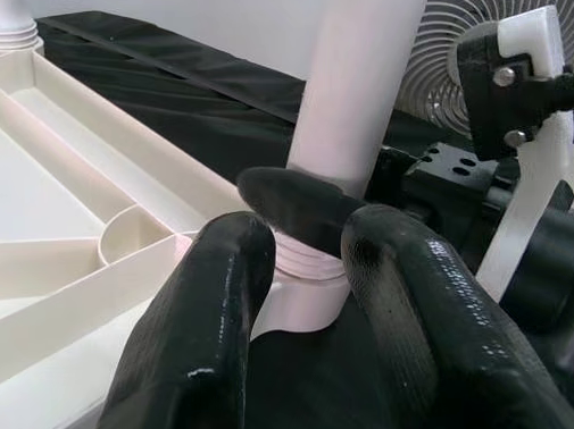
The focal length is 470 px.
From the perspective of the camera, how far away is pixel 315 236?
0.601 ft

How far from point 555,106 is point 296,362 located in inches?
5.19

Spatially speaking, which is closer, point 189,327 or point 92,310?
point 189,327

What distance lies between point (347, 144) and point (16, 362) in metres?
0.142

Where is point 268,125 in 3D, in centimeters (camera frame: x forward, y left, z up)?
(39.4, 1.6, 7.6)

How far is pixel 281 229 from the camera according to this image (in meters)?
0.194

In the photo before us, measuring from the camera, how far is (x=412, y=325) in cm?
6.7

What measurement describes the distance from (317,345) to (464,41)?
132 millimetres

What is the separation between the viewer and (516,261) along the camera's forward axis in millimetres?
155

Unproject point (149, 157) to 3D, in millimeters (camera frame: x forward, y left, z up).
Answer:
(268, 81, 33)

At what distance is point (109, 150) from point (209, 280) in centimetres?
24.6

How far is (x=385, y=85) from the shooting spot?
0.581 ft

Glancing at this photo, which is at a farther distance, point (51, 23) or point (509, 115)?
point (51, 23)

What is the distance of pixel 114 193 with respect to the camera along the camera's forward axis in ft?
0.740

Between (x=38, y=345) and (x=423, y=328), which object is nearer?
(x=423, y=328)

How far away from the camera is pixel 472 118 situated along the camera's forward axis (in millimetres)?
153

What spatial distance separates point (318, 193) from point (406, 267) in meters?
0.112

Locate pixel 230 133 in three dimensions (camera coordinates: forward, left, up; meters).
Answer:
(0.367, 0.045, 0.065)

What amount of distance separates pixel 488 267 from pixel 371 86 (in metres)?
0.077

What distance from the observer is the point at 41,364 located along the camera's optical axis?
0.160 metres

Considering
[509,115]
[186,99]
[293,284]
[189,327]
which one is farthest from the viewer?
[186,99]

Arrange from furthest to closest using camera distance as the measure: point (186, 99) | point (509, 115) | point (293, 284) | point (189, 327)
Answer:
point (186, 99)
point (293, 284)
point (509, 115)
point (189, 327)

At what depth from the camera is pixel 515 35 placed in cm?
13.8
